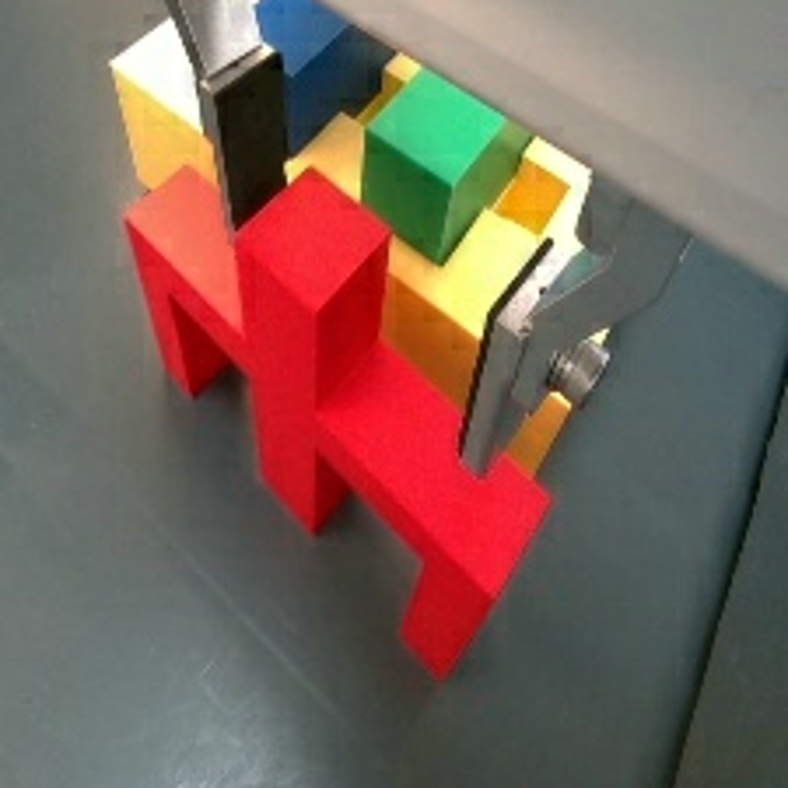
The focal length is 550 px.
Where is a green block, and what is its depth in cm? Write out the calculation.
Position in the image: (439, 155)
Edges: (380, 116), (488, 205)
Size in pixels = sqrt((488 - 380)^2 + (205 - 116)^2) = 140 px
True size ≈ 5.2 cm
Depth = focal length * true size / size in pixels = 550 * 5.2 / 140 = 20.4 cm
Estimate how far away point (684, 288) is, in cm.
27.7
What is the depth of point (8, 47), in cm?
34.5
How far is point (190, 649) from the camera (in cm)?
19.8
